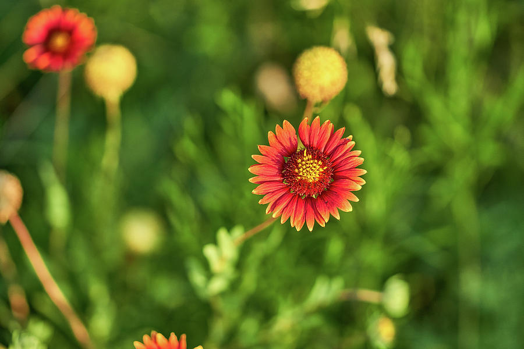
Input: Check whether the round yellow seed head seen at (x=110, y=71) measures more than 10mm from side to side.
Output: Yes.
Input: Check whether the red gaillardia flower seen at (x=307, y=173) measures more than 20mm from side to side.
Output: Yes.
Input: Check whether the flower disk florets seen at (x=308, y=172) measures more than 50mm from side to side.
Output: No.
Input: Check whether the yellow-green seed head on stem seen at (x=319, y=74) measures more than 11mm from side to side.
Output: Yes.
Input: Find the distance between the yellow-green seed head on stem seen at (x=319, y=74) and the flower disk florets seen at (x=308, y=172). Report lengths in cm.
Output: My estimate is 5.8cm.
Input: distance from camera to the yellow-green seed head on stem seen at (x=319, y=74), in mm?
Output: Close to 311mm.
